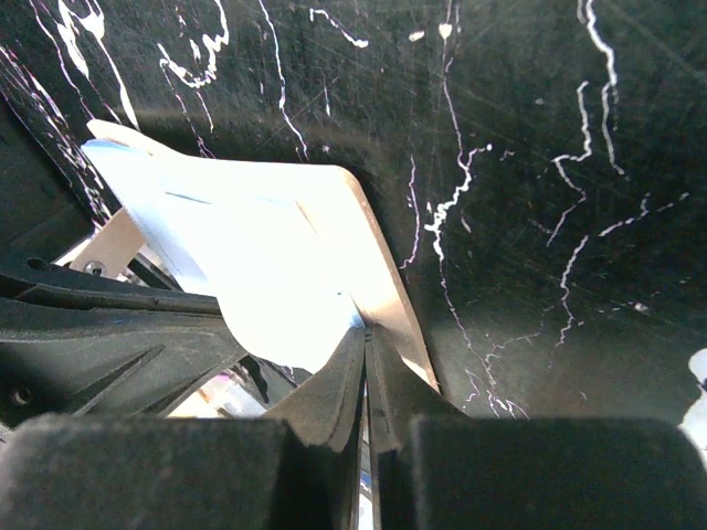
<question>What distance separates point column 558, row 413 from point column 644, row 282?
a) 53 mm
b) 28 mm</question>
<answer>a)</answer>
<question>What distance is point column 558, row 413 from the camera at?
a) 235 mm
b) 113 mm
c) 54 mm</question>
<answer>b)</answer>
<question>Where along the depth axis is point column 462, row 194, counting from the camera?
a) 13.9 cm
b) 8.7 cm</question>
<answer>b)</answer>
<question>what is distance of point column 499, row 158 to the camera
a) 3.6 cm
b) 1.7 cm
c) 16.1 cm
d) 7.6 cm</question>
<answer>d)</answer>
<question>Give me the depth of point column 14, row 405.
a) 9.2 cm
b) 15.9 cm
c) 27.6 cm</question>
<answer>b)</answer>
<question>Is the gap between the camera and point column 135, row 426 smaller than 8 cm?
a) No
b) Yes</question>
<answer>b)</answer>
